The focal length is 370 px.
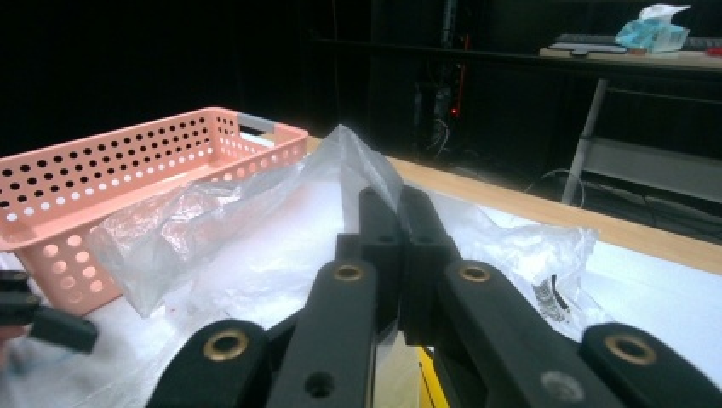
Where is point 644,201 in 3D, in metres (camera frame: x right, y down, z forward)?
(1.265, -0.010, 1.634)

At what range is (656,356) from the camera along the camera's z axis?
0.174 feet

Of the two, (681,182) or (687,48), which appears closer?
(687,48)

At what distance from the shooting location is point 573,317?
281 millimetres

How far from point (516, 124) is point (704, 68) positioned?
3.136 feet

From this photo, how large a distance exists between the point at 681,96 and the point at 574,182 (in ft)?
1.46

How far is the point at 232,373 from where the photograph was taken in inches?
1.98

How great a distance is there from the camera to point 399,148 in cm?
174.4

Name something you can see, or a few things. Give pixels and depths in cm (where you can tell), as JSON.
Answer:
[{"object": "bag", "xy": [358, 160]}, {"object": "basket", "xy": [128, 170], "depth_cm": 47.4}]

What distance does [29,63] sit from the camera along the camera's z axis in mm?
900

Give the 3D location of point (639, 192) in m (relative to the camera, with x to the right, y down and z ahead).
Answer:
(1.193, -0.046, 1.569)

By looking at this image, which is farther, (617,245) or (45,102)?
(45,102)

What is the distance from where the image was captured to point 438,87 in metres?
1.92

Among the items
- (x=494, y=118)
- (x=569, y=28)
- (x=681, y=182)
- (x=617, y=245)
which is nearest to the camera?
(x=617, y=245)

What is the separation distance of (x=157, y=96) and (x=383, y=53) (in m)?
0.75

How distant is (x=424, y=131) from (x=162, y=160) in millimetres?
1613

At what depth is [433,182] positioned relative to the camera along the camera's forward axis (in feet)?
1.74

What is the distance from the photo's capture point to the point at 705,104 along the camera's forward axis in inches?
50.20
